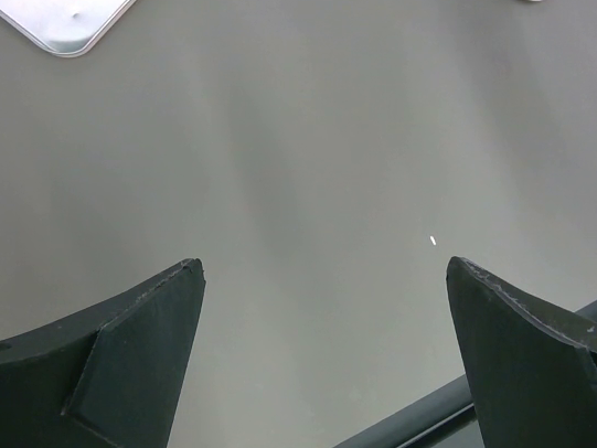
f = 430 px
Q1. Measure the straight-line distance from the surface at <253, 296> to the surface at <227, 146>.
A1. approximately 10.9 cm

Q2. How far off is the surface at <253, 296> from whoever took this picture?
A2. approximately 31.6 cm

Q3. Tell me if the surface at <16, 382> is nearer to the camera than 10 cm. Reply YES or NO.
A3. YES

